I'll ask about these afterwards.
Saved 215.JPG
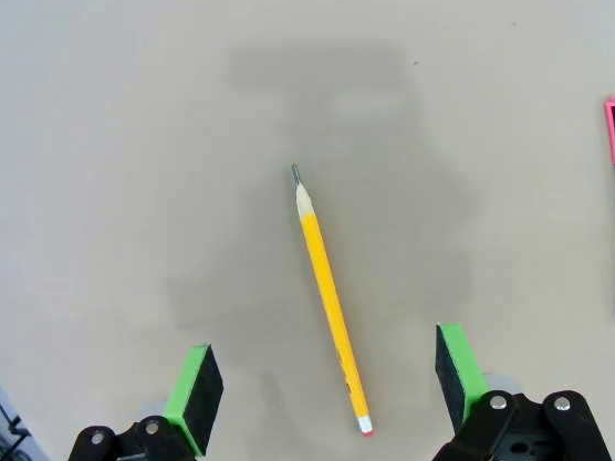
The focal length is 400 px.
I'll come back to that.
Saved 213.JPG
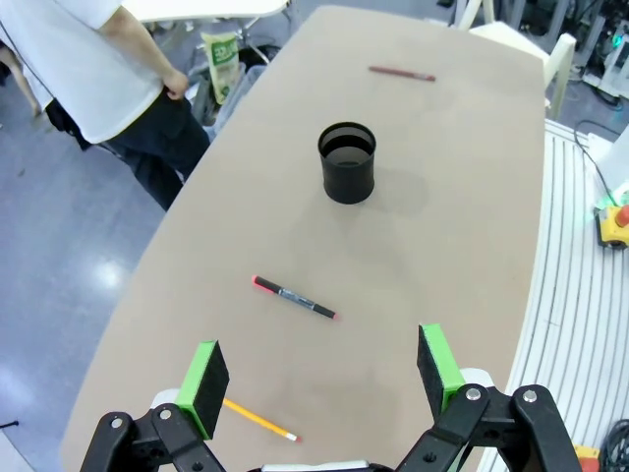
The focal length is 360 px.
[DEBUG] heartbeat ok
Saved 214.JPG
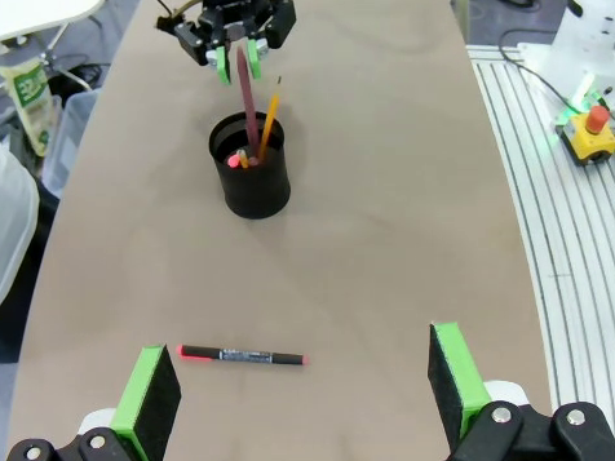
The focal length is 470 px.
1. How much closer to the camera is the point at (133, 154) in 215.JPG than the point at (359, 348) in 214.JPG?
11.2 inches.
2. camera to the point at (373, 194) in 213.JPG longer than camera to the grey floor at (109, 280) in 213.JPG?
No.
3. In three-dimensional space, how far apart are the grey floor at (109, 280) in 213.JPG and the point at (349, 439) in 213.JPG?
65.0 inches.
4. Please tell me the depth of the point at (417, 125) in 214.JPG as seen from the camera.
24.6 inches.
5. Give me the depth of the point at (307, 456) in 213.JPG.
16.3 inches.
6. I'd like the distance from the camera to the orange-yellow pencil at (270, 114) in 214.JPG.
18.9 inches.
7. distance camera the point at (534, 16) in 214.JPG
88.7 inches.
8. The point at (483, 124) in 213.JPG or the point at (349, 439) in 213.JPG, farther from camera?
The point at (483, 124) in 213.JPG.
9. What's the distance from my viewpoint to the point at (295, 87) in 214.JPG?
26.5 inches.
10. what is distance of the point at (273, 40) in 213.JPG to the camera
87.8 inches.
